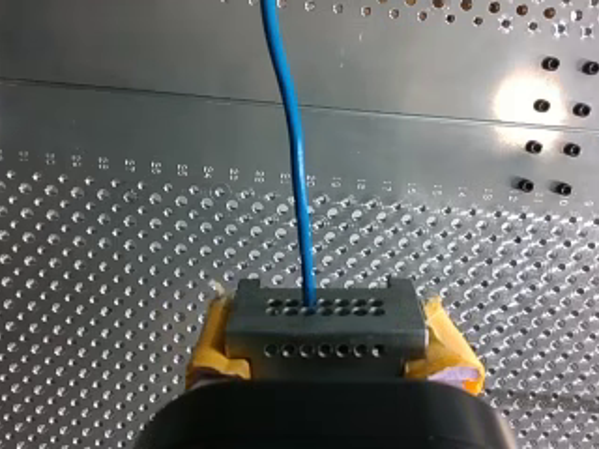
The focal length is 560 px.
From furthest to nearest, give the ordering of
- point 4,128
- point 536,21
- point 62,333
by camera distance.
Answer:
point 62,333, point 4,128, point 536,21

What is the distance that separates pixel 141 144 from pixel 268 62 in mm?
115

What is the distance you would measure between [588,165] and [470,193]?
9.1cm

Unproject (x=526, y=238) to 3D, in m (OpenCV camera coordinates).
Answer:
(0.183, 0.011, 0.449)

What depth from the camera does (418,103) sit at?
42.1cm

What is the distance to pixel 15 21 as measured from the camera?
413mm

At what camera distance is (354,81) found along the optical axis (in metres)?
0.418

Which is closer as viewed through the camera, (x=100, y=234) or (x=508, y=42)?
(x=508, y=42)

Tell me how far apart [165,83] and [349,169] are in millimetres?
151

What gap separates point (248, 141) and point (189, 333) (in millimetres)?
172

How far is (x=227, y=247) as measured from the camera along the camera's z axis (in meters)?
0.458

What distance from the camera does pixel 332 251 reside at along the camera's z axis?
1.495 feet

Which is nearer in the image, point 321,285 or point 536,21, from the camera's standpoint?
point 536,21

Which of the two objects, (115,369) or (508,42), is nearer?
(508,42)

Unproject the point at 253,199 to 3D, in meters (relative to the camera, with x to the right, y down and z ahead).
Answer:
(-0.036, -0.020, 0.445)

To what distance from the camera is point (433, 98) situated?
0.420 metres

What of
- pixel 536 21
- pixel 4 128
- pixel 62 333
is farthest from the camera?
pixel 62 333

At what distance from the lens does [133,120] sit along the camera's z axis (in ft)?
1.413

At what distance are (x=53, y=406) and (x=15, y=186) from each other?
0.199 meters

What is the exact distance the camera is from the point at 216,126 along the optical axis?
1.412 ft

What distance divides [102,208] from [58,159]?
0.048m

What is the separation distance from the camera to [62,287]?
470 mm

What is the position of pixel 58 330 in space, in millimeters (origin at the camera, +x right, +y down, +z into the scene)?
(-205, 90, 485)
